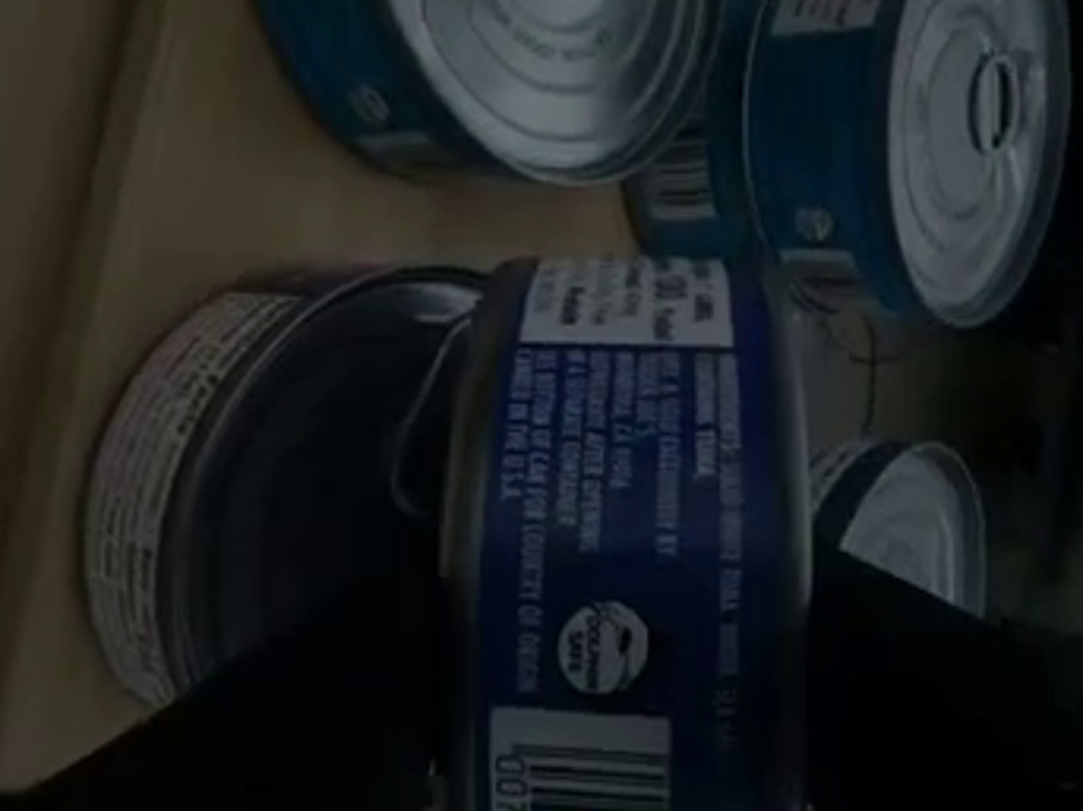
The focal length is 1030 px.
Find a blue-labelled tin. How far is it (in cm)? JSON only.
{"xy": [614, 503], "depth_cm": 8.8}
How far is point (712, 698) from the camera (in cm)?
8.6
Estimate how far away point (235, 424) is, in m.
0.137
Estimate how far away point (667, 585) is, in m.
0.086
